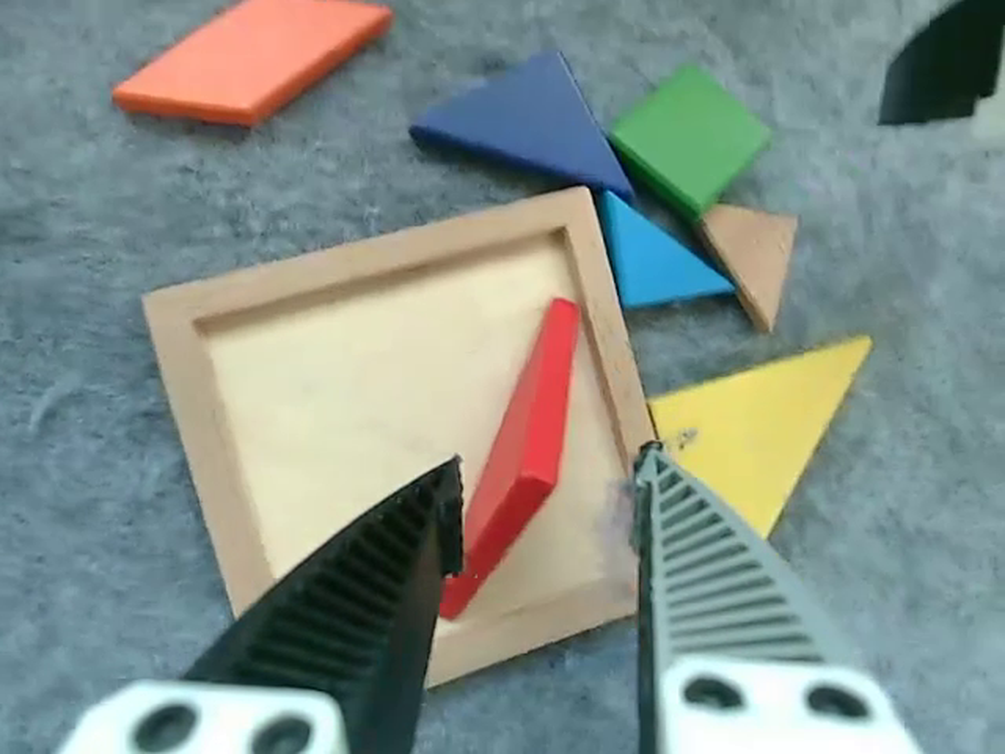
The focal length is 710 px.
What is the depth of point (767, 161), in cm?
21.5
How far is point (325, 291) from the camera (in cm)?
18.5
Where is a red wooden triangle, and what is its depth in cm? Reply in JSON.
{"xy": [526, 440], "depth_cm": 15.5}
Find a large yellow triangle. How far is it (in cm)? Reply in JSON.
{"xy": [762, 423], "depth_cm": 20.2}
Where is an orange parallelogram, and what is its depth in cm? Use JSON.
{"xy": [253, 55], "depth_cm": 18.3}
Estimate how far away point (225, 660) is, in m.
0.082
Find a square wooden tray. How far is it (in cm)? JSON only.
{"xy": [182, 377], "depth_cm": 17.9}
